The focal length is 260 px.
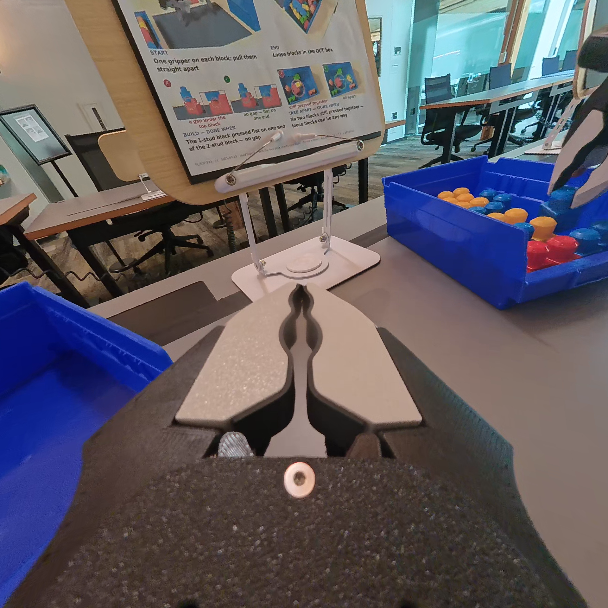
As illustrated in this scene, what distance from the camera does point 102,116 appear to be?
4.967 meters

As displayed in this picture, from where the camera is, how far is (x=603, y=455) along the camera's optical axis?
17.7cm

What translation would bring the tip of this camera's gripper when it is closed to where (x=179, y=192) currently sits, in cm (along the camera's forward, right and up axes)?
(13.9, -13.6, 11.4)

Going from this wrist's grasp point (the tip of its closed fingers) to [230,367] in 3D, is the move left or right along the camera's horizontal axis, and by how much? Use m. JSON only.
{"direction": "left", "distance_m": 0.021}

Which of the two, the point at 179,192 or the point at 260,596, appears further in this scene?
the point at 179,192

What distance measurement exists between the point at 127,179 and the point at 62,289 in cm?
78.5

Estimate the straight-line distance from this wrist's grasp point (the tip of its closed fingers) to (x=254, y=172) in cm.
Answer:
21.3

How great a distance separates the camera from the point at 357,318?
0.100 m

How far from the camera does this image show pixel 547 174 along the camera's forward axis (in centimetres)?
38.5

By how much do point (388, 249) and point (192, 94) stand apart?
350mm

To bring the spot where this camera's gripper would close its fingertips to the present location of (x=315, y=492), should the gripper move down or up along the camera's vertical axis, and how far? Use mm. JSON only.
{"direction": "down", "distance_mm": 45}

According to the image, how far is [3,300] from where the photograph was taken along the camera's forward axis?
0.287 m

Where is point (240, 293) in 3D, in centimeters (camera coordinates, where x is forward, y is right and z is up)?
(40.9, -10.1, 1.7)

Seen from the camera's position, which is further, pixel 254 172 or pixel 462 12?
pixel 462 12

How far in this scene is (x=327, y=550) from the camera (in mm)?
41

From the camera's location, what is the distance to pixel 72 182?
4.754 metres

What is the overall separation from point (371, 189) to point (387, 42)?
368.0cm

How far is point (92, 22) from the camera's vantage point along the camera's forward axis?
22.9 centimetres

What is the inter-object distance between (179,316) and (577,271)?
48.6 cm

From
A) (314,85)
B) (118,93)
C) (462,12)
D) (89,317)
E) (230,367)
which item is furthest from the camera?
(462,12)

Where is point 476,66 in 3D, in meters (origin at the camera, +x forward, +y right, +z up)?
(4.557, 3.080, 4.234)

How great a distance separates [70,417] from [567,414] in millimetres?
454

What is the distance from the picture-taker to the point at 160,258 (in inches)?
95.08

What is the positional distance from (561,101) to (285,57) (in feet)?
18.544

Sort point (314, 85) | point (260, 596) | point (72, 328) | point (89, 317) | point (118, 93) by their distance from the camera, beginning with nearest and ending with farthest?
point (260, 596) → point (89, 317) → point (118, 93) → point (72, 328) → point (314, 85)

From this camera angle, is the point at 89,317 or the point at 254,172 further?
the point at 254,172

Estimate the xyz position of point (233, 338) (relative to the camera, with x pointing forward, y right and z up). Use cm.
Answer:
(8.9, -2.5, -1.2)
